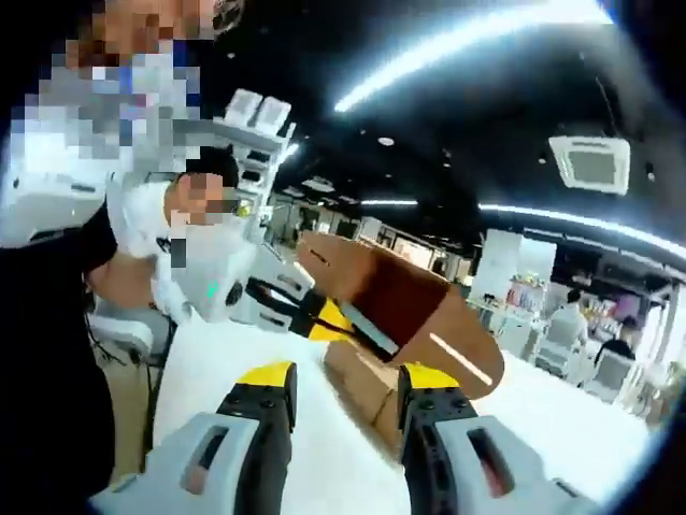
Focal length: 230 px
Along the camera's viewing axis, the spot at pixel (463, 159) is 9 ft out.
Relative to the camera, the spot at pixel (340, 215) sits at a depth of 18 ft.
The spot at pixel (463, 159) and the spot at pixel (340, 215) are 11 ft apart.
